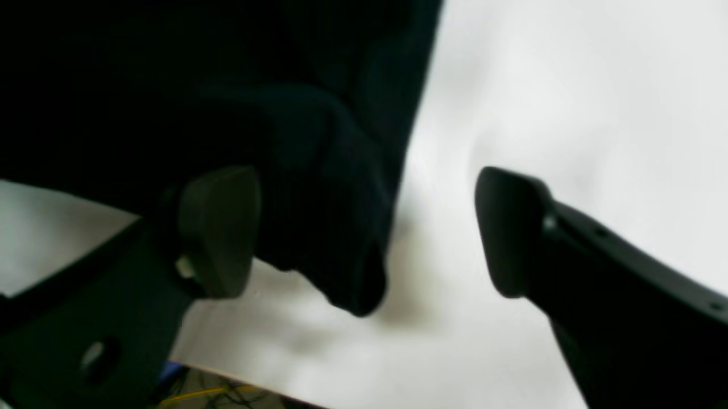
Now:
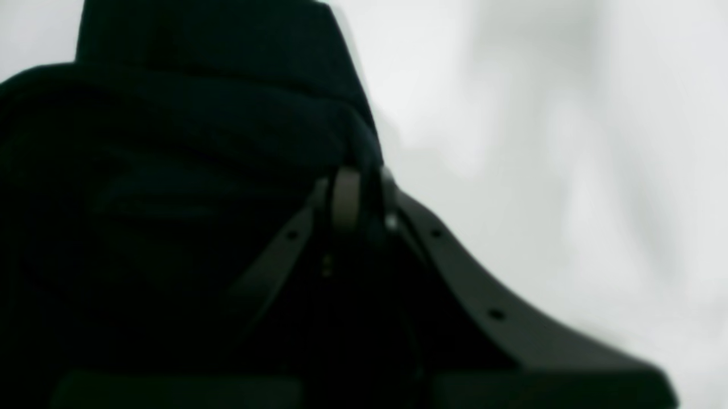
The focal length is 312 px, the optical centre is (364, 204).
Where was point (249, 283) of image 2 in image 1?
on the gripper
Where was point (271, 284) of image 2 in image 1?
on the gripper
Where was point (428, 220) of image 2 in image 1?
on the gripper
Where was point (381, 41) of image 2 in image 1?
out of view
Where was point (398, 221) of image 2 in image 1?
on the gripper
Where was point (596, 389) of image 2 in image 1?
on the gripper
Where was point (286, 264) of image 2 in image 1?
on the gripper
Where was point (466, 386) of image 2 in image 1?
on the gripper
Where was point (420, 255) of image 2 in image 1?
on the gripper
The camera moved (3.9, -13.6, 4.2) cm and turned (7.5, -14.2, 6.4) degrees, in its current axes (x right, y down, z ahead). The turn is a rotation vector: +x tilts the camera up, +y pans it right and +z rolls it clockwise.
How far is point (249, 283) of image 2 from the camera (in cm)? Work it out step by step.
Match in image 1: it moves with the camera, so can't triangulate
Depth by eye ≈ 6.6 cm
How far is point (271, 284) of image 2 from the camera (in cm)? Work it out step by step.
Match in image 1: it moves with the camera, so can't triangulate
Depth by eye ≈ 6.6 cm
